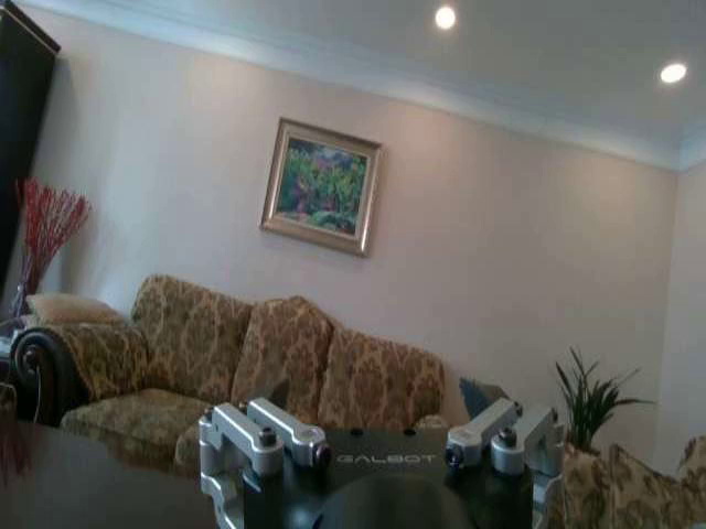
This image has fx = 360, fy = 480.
What's the depth to the point at (x=649, y=152) (meters)? Number only.
Answer: 2.73
What is the distance between the camera and the point at (x=637, y=302) (meters)? Number only.
Answer: 2.63
Please tell me the depth of the point at (x=281, y=347) as seen from the camera. Report lengths in meters. Number only.
Answer: 2.28
For this image, determine the depth of the point at (x=569, y=57). Report lengths in meters. Number only.
Answer: 2.36
What's the spatial distance between the point at (x=447, y=171) and the point at (x=637, y=302) (meters)? Number only.
Answer: 1.58
what depth is the point at (x=641, y=388) at
Report lengths in meters. Number only.
Answer: 2.57
